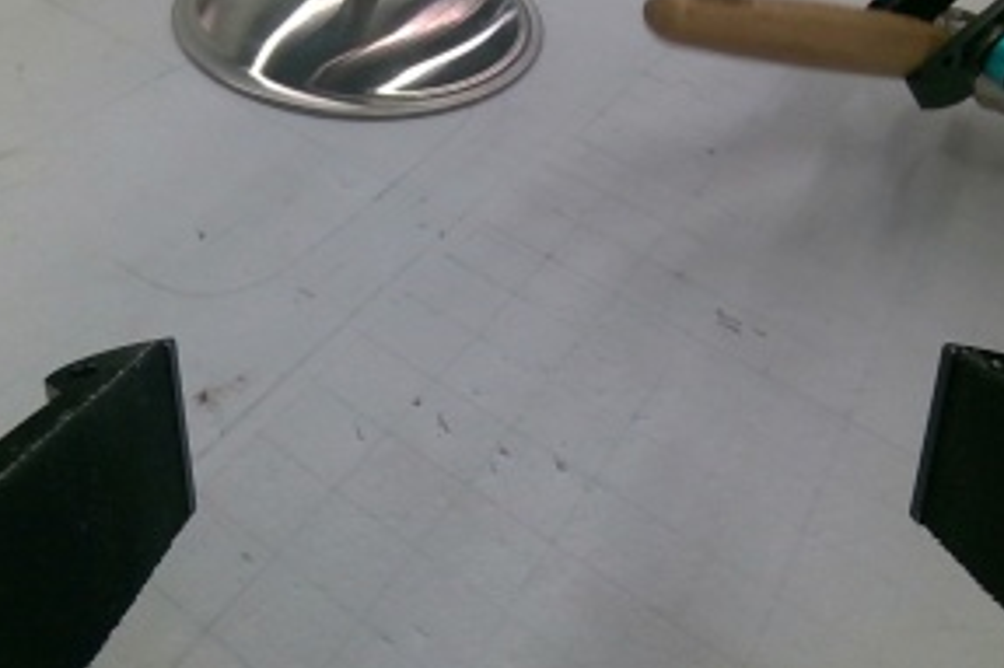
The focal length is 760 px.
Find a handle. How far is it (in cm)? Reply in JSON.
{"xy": [781, 29], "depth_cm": 22.3}
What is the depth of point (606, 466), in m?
0.188
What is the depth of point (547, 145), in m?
0.274
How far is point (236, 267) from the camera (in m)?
0.218
